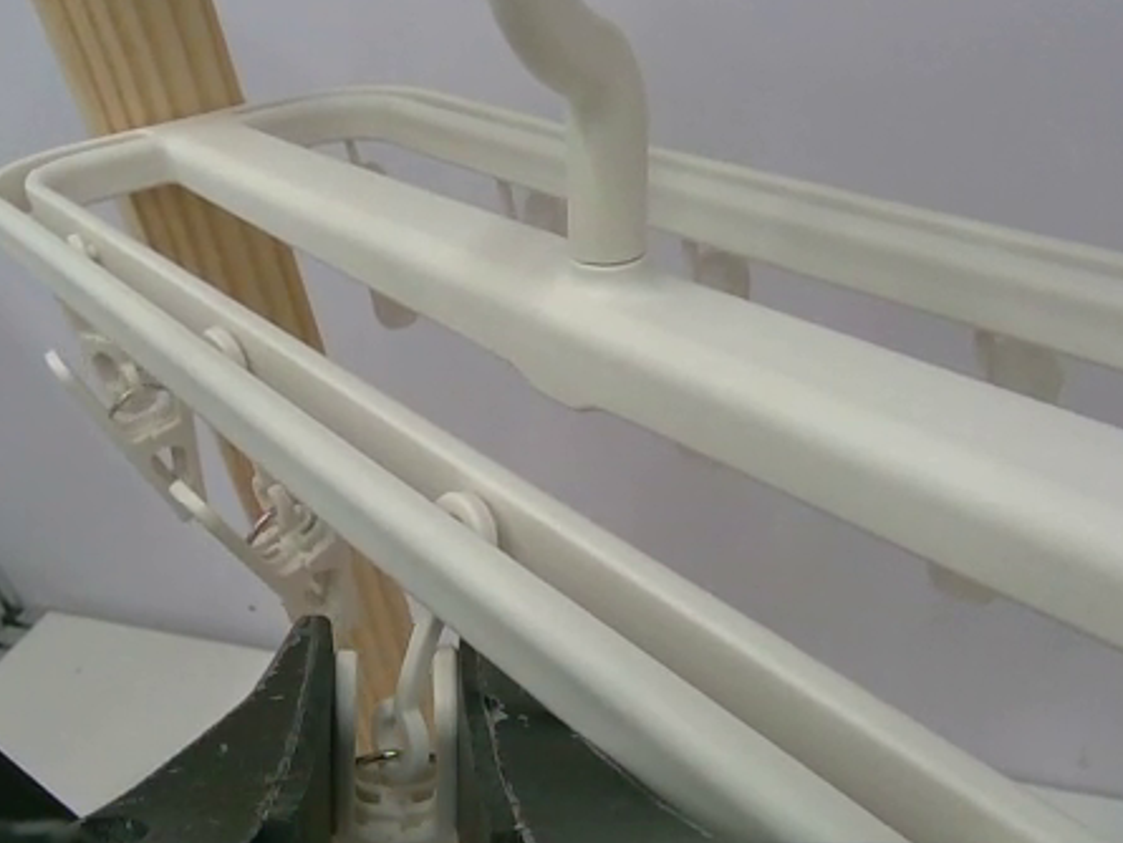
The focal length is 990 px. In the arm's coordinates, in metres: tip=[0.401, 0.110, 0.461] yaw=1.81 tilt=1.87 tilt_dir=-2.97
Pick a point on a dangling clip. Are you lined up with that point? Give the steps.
Dangling clip: pixel (394, 819)
Spot straight below the gripper: (404, 644)
Offset right in the picture ≈ -0.003 m
Offset up in the picture ≈ -0.024 m
Picture right, in the arm's axes = (cos(yaw), sin(yaw)) = (cos(1.81), sin(1.81)) = (-0.237, 0.972)
Picture up, in the arm's axes = (-sin(yaw), cos(yaw)) = (-0.972, -0.237)
Move = offset right · picture right + offset up · picture up = -0.003 · (-0.237, 0.972) + (-0.024) · (-0.972, -0.237) = (0.024, 0.003) m
Goal = tip + move = (0.401, 0.110) + (0.024, 0.003) = (0.425, 0.113) m
Distance to move = √(0.024² + 0.003²) = 0.024 m
Lined up (within 0.02 m)? 0.024 ≥ 0.02, so no
